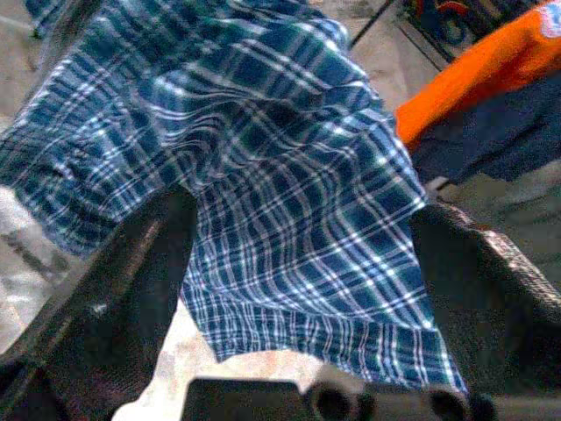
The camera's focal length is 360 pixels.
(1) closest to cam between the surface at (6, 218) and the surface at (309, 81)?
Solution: the surface at (309, 81)
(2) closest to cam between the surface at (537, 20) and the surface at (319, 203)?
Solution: the surface at (319, 203)
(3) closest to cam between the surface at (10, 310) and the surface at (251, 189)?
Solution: the surface at (251, 189)
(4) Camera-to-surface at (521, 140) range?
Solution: 540 mm
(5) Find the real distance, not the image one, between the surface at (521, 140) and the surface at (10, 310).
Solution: 944 mm
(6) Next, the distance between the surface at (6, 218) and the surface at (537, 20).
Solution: 966 mm
